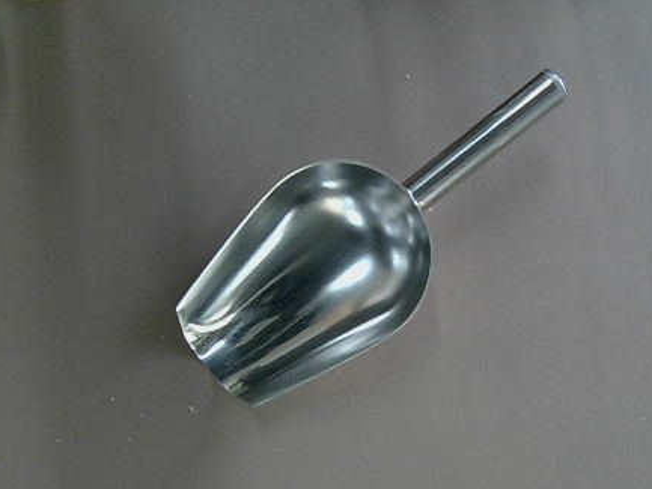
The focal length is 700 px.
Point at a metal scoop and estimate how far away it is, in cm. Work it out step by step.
Location: (321, 274)
Edge pixels: (322, 162), (429, 269)
Span in pixels = √((429 − 322)² + (269 − 162)²) = 151 px
Real span ≈ 7.6 cm
Distance = focal length × real span ÷ span in pixels = 700 × 7.6 ÷ 151 = 35.2 cm
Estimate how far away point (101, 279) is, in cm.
38.7
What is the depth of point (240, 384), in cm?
38.0
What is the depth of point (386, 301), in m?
0.366
